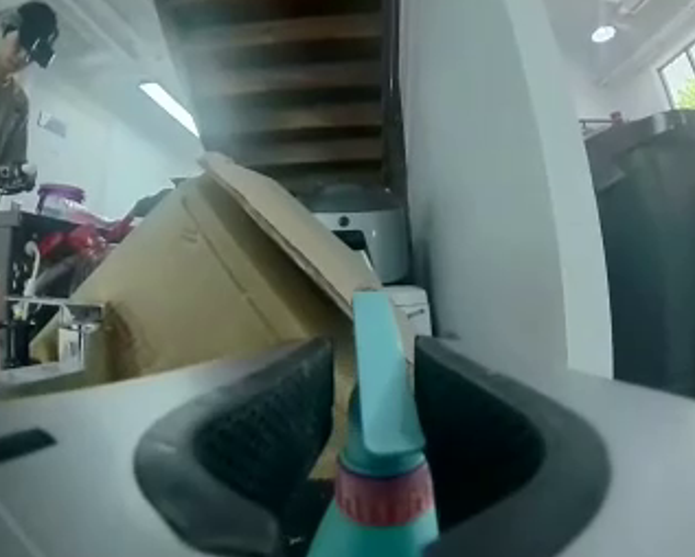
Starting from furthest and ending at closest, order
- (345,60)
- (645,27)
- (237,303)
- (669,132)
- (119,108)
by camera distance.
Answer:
(645,27)
(119,108)
(345,60)
(669,132)
(237,303)

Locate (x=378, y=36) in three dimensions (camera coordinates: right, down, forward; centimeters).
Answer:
(14.3, -119.7, 135.1)

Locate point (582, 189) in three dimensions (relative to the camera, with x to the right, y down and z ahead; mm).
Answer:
(408, -133, 482)

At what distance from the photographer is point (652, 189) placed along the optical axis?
0.52 meters

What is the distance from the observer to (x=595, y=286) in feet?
1.59

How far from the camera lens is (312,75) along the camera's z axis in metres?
1.60

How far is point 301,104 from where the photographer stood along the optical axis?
1.81 m

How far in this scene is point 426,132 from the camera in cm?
145.5

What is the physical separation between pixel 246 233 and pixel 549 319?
53.2 centimetres

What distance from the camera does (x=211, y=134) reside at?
75.47 inches

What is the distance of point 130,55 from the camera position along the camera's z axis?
1.87 meters

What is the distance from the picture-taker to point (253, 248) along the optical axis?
0.28 m

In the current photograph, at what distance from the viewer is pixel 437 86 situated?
1130 millimetres

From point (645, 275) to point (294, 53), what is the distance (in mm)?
1819

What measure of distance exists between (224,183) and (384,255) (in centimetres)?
107.5

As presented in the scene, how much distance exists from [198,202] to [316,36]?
1.58 m

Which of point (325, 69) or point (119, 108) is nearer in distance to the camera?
point (325, 69)

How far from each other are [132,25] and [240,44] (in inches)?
40.09

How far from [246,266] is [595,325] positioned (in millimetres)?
545

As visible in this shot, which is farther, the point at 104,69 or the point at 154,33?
the point at 104,69

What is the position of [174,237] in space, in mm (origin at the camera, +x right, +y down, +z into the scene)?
(-159, -31, 289)

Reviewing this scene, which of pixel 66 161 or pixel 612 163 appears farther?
pixel 66 161

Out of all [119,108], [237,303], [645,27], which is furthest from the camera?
[645,27]
